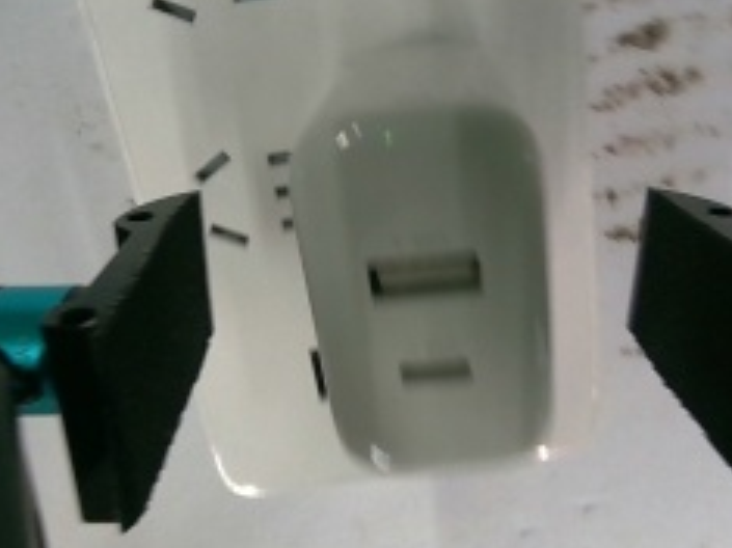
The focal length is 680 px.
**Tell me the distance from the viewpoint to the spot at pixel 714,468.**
19.4 centimeters

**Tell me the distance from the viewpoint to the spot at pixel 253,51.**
11.7 centimeters

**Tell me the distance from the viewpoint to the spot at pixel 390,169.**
9.0 centimeters

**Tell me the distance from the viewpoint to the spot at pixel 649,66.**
14.7 centimeters

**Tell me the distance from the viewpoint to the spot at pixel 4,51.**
14.2 centimeters

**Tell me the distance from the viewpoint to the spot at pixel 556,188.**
12.8 centimeters

